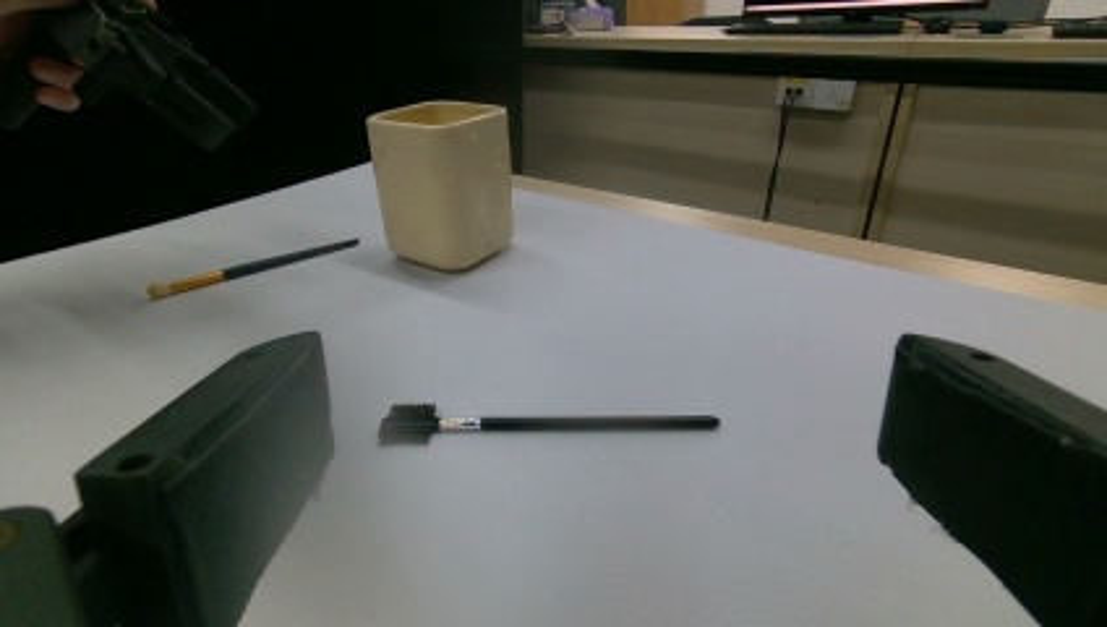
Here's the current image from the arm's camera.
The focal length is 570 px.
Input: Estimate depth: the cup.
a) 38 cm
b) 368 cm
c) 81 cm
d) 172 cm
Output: a
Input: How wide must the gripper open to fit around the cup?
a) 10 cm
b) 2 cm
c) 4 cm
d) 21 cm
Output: a
